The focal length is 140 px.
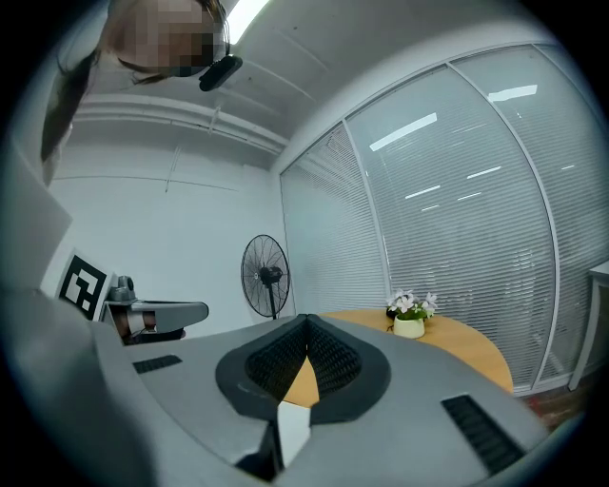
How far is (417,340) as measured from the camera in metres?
0.398

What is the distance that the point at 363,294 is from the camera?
997 millimetres

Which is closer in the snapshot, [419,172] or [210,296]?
[419,172]

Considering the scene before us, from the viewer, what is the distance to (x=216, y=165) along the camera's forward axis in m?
1.539

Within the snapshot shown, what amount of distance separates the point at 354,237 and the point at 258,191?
144.5 cm

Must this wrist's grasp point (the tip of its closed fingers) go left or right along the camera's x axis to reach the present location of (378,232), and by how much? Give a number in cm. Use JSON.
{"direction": "right", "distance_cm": 48.8}

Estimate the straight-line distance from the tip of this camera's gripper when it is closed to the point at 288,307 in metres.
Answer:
1.667

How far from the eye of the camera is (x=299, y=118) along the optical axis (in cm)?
160.0

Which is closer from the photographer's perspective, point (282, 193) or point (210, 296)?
point (210, 296)

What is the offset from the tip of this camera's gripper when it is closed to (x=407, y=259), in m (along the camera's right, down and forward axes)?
(0.629, 0.048, 0.680)

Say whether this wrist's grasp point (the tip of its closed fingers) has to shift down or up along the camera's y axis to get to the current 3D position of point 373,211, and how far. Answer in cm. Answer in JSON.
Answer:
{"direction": "up", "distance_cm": 27.4}

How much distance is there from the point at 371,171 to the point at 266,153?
187.8 cm

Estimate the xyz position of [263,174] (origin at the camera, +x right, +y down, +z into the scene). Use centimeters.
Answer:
(-66.4, -101.6, 195.6)

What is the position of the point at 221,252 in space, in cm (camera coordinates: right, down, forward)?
(-91.4, 10.1, 137.5)

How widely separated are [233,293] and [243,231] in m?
0.698

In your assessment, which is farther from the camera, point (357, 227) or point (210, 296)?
point (210, 296)

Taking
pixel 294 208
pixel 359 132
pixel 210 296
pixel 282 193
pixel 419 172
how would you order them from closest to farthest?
pixel 419 172 < pixel 359 132 < pixel 210 296 < pixel 294 208 < pixel 282 193

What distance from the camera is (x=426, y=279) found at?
0.695m

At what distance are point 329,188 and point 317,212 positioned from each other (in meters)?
0.253

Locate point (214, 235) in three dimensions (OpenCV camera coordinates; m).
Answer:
(-0.997, -0.081, 1.373)

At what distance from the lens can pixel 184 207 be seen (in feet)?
4.008

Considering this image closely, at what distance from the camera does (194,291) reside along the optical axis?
1.125 metres

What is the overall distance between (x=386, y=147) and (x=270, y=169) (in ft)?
5.633

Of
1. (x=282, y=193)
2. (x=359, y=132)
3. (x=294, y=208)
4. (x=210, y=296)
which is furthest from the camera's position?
(x=282, y=193)

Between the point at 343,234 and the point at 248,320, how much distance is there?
4.277 ft

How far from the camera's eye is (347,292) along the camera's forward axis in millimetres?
1092

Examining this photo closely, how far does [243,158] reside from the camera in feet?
5.932
